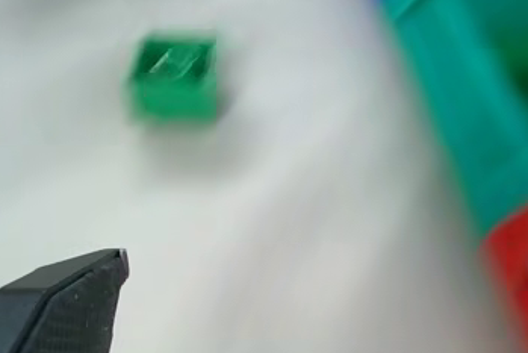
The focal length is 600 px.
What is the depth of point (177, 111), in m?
0.241
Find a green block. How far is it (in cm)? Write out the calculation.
Location: (173, 73)
Opposite edges: (129, 78), (215, 78)
Size in pixels = 215 - 129 = 86 px
True size: about 3.3 cm
Depth = focal length * true size / size in pixels = 600 * 3.3 / 86 = 23.0 cm
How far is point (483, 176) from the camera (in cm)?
18.5
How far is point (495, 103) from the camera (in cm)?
19.0
